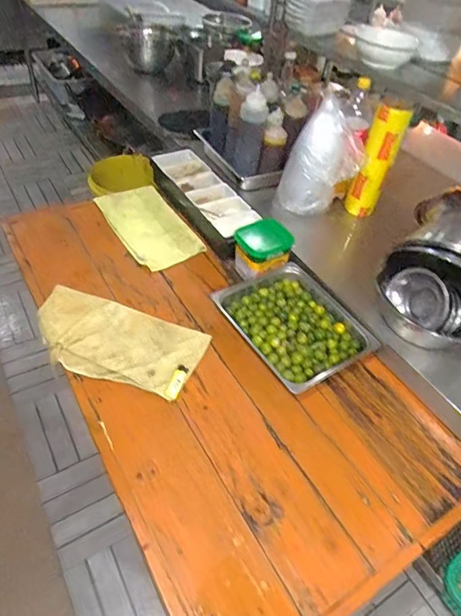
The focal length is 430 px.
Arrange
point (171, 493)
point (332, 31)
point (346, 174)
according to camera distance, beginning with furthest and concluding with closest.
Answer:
1. point (332, 31)
2. point (346, 174)
3. point (171, 493)

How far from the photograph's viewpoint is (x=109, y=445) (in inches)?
32.30

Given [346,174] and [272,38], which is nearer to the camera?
[346,174]

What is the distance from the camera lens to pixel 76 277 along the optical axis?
3.616 feet

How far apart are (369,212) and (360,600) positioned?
106.2 cm

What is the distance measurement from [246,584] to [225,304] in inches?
23.18

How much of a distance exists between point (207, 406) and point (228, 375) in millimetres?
86

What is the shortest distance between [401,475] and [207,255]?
0.714 meters

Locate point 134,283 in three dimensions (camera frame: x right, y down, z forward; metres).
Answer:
(-0.249, -0.064, 1.121)

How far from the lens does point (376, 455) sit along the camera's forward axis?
0.848 m

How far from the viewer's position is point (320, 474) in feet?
2.691

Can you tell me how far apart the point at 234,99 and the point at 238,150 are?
15.1cm

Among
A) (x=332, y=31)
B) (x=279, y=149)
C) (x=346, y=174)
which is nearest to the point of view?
(x=346, y=174)

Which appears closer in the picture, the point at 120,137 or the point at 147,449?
the point at 147,449

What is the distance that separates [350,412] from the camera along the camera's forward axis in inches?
35.67

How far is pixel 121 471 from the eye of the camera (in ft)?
2.585

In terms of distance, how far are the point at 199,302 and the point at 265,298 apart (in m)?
0.171

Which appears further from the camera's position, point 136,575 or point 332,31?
point 332,31

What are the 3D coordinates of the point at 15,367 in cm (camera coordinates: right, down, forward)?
(-90.8, 25.0, 181.8)

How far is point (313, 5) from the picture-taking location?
4.821 feet

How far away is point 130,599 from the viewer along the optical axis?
125.9cm

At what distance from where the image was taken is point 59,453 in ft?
5.197

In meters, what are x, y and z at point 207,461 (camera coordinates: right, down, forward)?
(-0.044, 0.287, 0.809)
